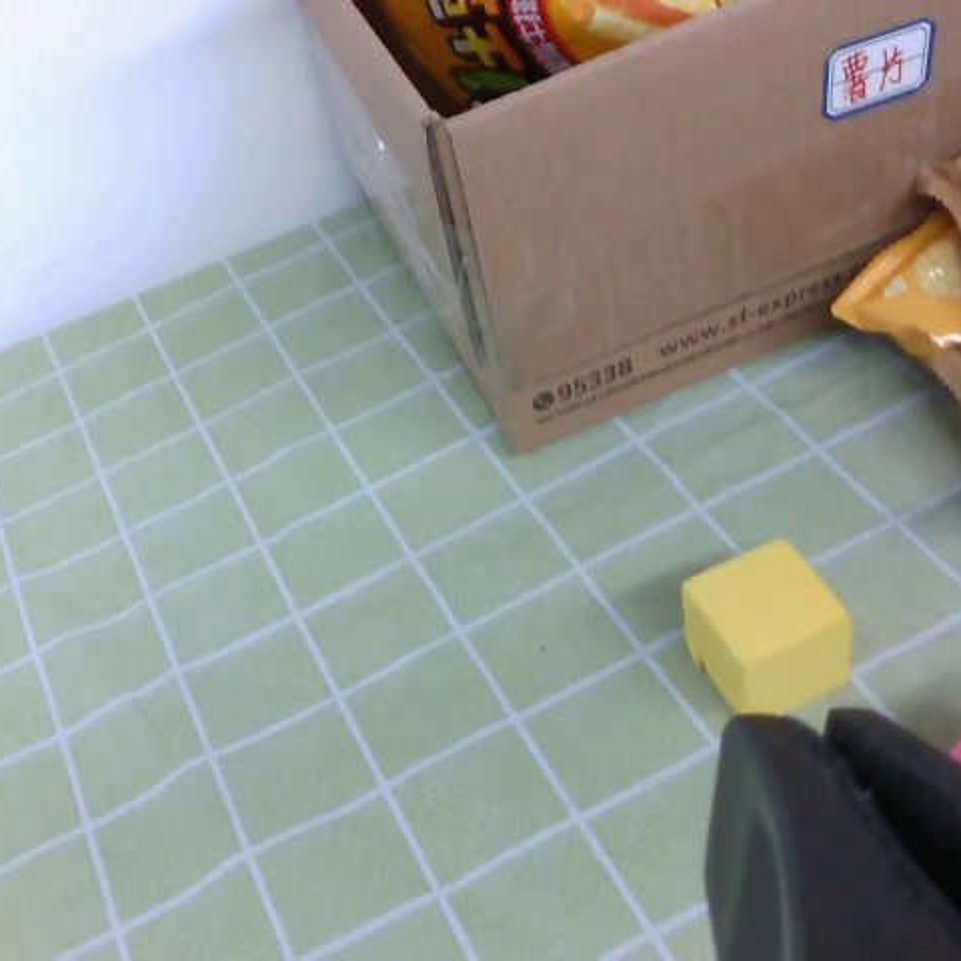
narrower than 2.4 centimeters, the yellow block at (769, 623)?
no
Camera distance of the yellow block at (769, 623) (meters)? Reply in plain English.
The distance from the camera to the yellow block at (769, 623) is 0.372 meters.
